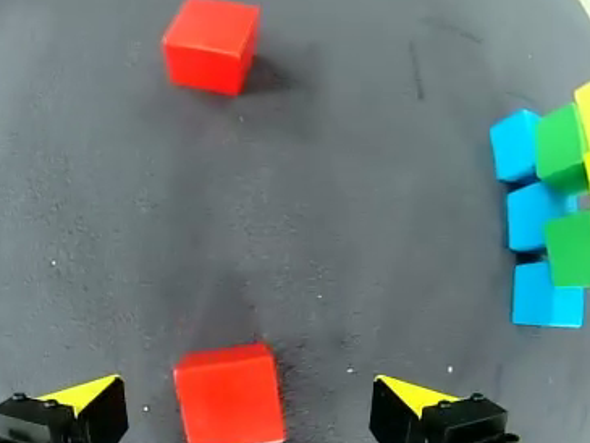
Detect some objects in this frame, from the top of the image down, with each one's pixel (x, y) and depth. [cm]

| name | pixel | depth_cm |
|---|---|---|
| blue cube | [513, 138] | 12.7 |
| blue cube | [531, 207] | 12.4 |

